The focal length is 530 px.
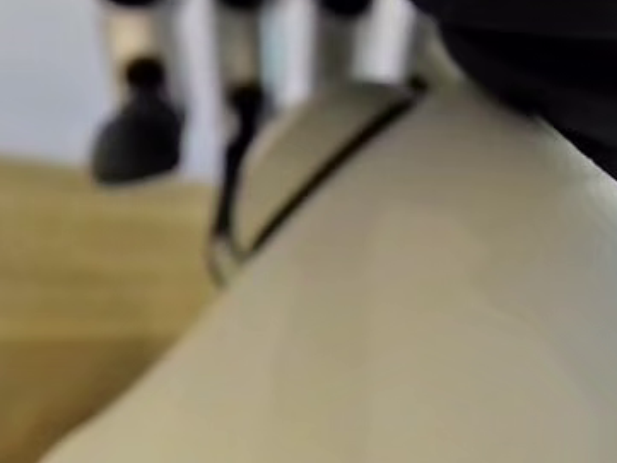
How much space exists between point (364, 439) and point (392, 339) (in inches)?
0.51

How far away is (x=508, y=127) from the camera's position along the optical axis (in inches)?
3.03

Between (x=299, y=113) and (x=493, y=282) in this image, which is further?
(x=299, y=113)

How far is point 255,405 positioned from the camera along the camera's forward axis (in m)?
0.088

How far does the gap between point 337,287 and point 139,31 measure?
7.1 centimetres

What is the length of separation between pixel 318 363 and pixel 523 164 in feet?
0.133

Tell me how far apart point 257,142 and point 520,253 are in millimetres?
72

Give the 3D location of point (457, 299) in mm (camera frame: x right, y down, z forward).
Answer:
(19, 9, 70)

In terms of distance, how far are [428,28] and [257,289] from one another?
63 millimetres

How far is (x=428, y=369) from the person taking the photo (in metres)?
0.069

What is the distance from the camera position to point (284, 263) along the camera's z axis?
0.298ft

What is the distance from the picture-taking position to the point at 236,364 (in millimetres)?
93

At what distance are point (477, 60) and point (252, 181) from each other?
2.29 inches

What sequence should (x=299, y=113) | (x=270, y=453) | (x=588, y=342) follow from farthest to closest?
(x=299, y=113) → (x=270, y=453) → (x=588, y=342)

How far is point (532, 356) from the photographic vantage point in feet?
0.207

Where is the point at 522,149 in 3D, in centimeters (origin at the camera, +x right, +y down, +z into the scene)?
(3.0, -1.2, 7.4)

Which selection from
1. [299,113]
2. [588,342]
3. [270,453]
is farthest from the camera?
[299,113]

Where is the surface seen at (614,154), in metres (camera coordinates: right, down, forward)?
(0.045, -0.011, 0.078)

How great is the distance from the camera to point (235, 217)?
12.9 cm

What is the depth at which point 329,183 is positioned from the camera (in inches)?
3.86

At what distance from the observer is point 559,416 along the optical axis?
0.196ft

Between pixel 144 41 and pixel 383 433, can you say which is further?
pixel 144 41
